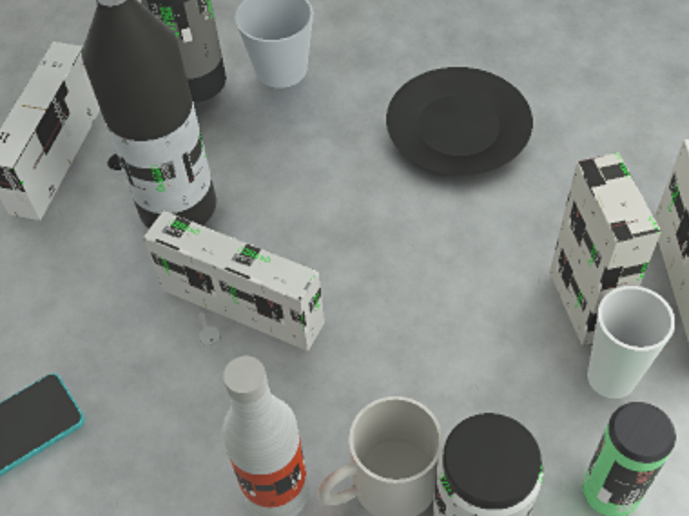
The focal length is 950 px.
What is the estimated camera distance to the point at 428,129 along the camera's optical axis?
111.4 centimetres

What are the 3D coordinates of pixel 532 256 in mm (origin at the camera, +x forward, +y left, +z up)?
(1010, -200, 2)

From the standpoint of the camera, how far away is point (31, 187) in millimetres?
1033

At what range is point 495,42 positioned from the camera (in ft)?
3.929

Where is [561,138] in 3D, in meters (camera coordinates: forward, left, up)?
(1.103, -0.252, 0.139)

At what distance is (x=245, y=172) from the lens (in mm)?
1093

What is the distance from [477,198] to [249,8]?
359 mm

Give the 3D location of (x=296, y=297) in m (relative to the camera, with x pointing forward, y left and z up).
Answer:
(0.879, 0.044, -0.037)

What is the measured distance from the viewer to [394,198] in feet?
3.487

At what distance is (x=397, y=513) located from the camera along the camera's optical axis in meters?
0.836

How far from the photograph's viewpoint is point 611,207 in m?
0.818

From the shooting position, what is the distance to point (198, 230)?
36.52 inches

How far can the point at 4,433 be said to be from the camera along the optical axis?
2.985 ft
